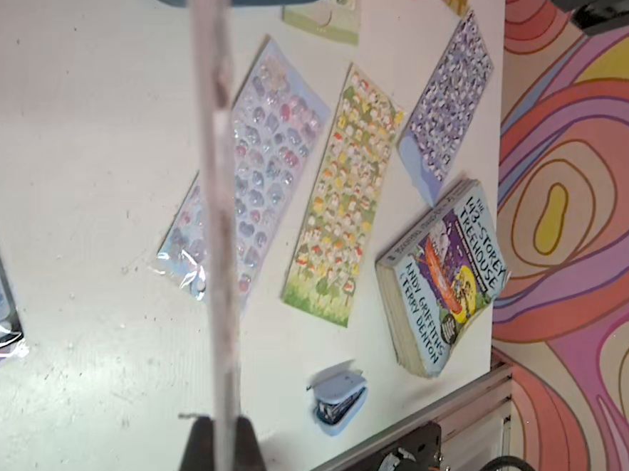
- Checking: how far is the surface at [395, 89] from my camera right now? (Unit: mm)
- 519 millimetres
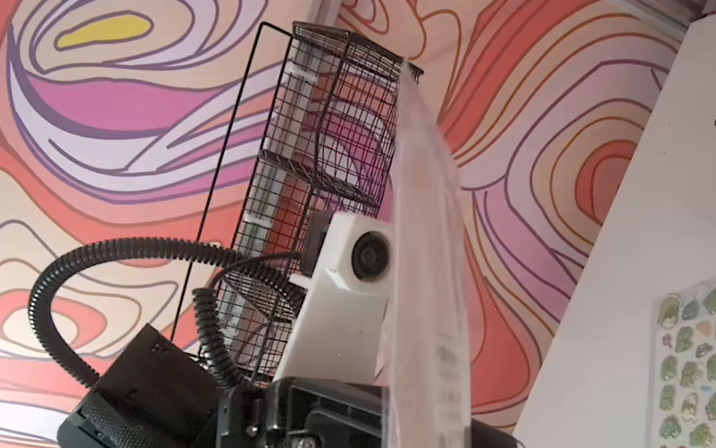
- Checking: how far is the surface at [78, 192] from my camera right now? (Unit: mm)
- 609 millimetres
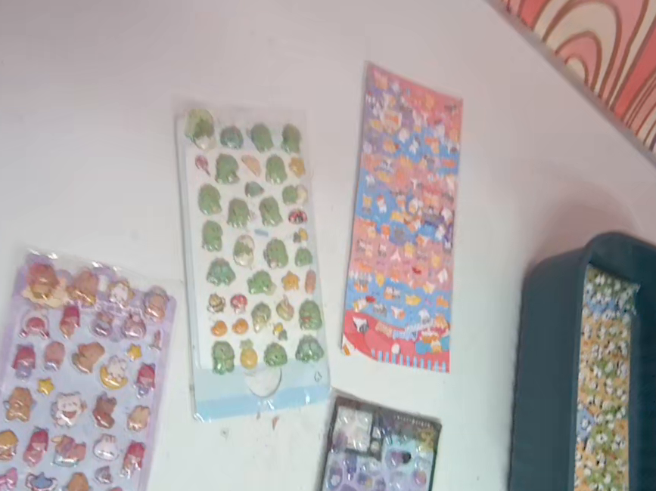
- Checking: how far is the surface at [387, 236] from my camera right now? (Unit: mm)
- 403 millimetres
